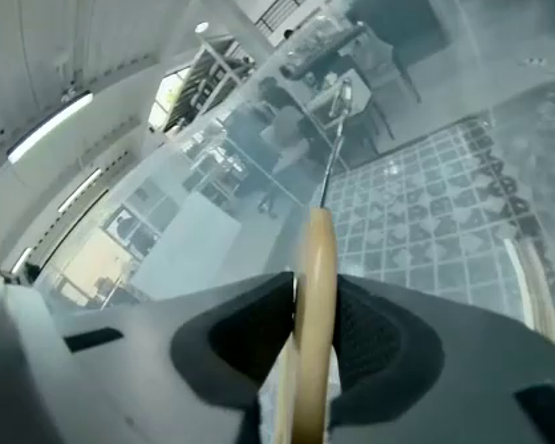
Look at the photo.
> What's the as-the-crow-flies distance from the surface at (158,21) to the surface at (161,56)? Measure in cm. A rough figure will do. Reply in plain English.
A straight line from the surface at (158,21) to the surface at (161,56) would be 64 cm long.
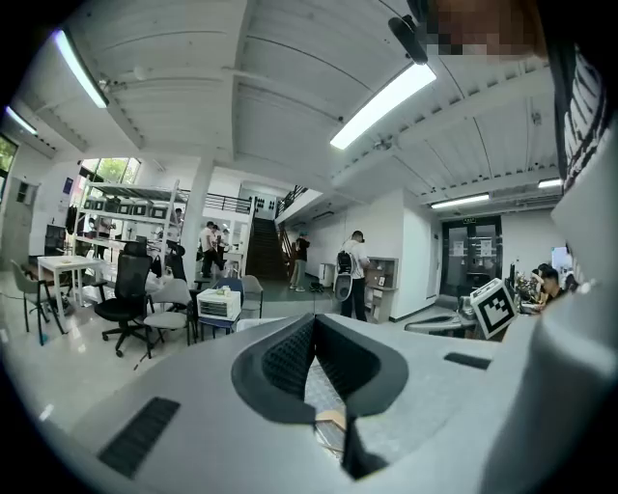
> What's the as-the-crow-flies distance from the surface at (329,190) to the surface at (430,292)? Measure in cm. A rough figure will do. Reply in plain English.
A straight line from the surface at (329,190) to the surface at (430,292) would be 387 cm long.
